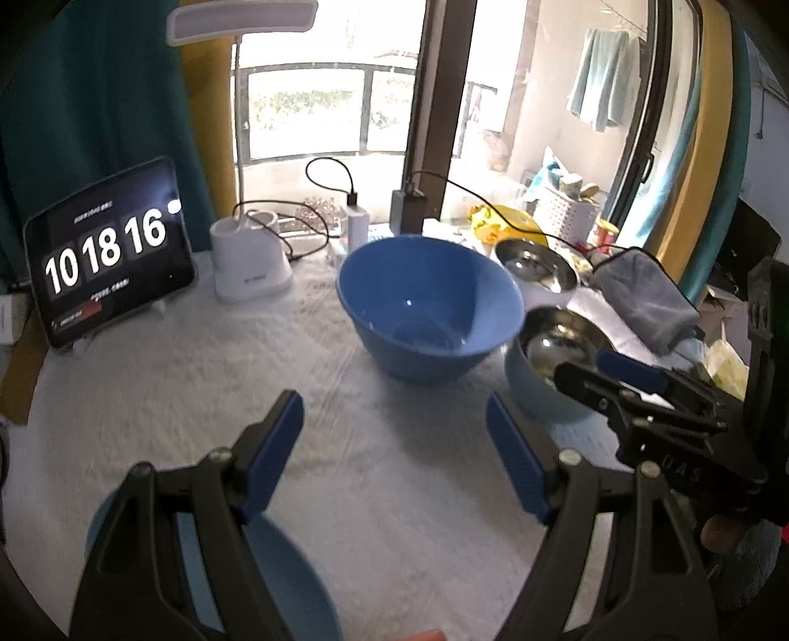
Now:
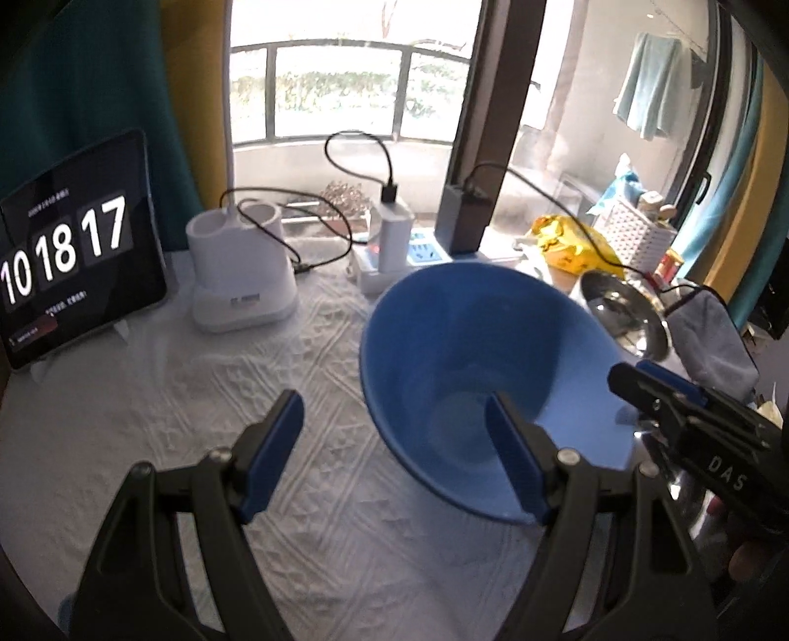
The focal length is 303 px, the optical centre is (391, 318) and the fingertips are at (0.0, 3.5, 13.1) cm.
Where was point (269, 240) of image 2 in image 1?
[271, 236]
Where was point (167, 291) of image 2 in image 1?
[194, 277]
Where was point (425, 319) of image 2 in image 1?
[376, 272]
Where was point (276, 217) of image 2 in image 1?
[275, 221]
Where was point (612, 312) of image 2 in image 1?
[528, 267]
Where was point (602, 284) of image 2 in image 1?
[514, 246]
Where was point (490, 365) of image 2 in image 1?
[429, 306]
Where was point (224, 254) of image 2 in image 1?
[238, 247]
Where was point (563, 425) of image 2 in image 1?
[485, 339]
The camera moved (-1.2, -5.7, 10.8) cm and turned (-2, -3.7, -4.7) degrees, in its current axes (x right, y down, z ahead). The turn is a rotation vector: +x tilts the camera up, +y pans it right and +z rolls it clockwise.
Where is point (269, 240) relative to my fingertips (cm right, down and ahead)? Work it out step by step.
In image 1: (271, 236)
Lens distortion: too large to triangulate
Estimated depth: about 23.9 cm
Right of the camera: about -10.5 cm
Down from the camera: about -6.6 cm
From the fingertips = (right, down, depth) - fingertips = (-10.5, -6.6, 23.9) - (0.0, 3.5, 13.1) = (-10.5, -10.1, 10.8) cm
Between the fingers? no
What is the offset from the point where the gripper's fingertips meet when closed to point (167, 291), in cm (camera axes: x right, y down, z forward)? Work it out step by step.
In image 1: (194, 277)
Lens distortion: too large to triangulate
Estimated depth: about 23.4 cm
Right of the camera: about -21.8 cm
Down from the camera: about -2.6 cm
From the fingertips = (right, down, depth) - fingertips = (-21.8, -2.6, 23.4) - (0.0, 3.5, 13.1) = (-21.8, -6.1, 10.3) cm
Between the fingers? no
